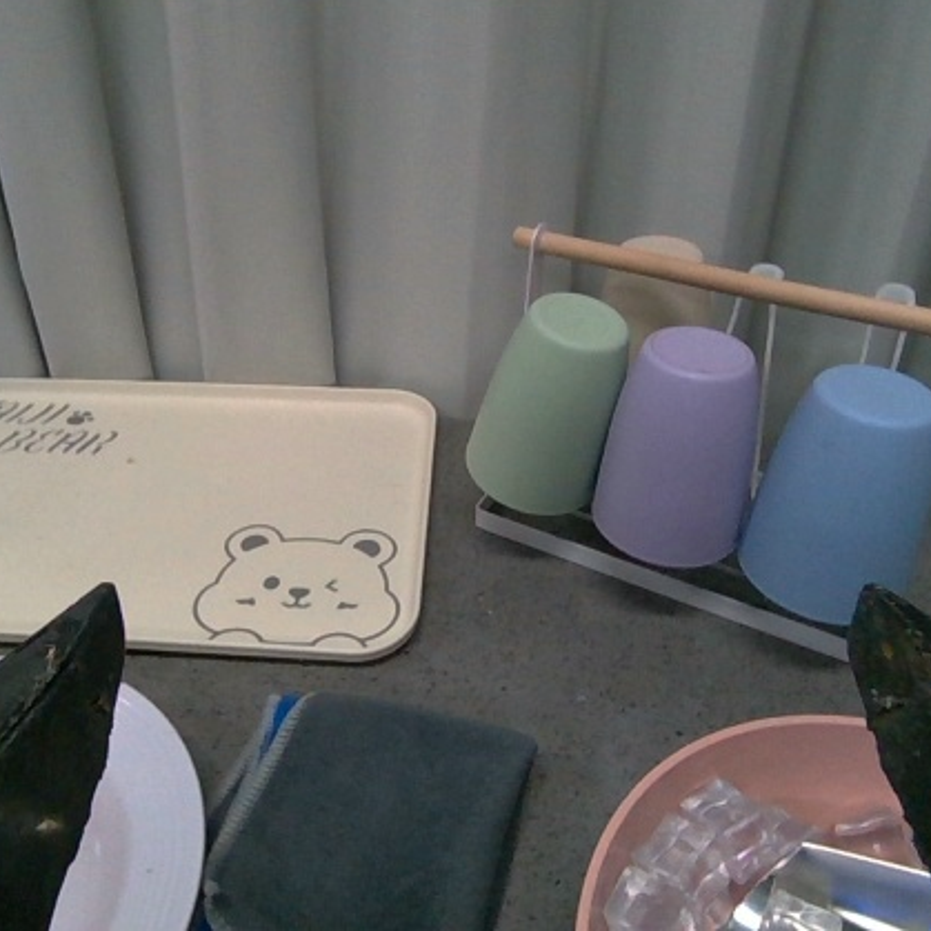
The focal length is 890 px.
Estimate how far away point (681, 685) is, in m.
0.45
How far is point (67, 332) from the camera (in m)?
0.68
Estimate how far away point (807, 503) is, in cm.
40.2
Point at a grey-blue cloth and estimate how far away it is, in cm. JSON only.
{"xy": [367, 809], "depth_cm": 37.2}
